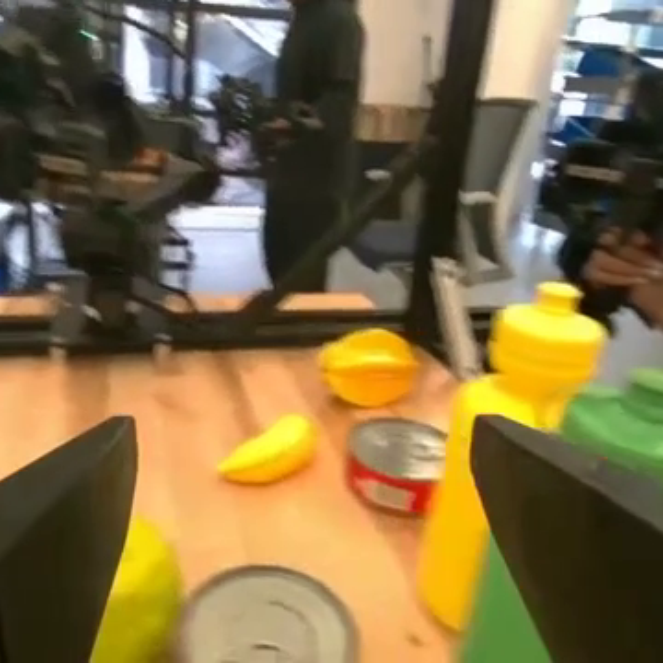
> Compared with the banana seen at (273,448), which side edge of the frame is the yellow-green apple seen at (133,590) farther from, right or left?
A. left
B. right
B.
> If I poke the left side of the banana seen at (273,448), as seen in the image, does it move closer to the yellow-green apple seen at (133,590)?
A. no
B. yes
A.
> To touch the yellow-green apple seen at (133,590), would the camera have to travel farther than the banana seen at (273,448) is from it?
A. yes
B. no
B.
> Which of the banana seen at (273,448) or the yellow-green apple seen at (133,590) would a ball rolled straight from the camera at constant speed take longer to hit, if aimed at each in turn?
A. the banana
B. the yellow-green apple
A.
